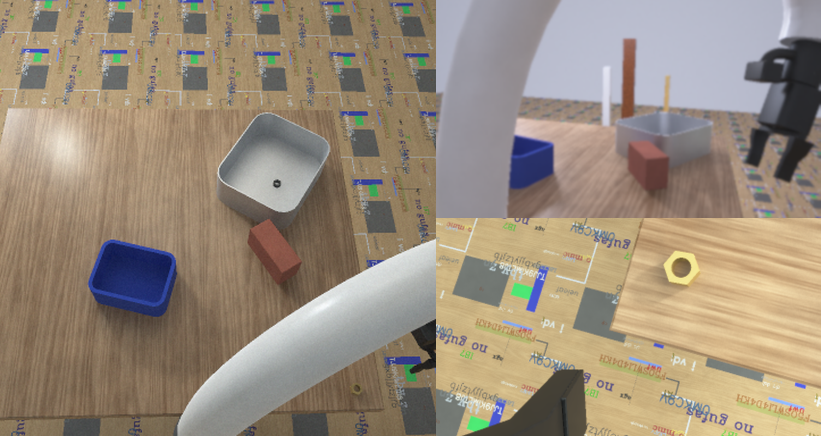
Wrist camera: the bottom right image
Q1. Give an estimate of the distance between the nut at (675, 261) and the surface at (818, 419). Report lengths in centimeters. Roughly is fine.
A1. 76cm.

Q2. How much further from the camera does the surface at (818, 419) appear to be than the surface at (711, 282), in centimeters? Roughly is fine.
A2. 60cm.

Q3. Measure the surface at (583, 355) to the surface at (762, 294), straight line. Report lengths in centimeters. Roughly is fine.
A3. 80cm.

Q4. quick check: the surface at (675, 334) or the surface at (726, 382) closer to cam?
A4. The surface at (675, 334).

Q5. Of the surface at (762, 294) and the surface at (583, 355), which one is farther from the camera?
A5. The surface at (583, 355).

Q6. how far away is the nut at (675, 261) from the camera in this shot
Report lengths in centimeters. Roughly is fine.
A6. 23cm.

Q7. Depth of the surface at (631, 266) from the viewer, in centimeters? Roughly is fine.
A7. 25cm.

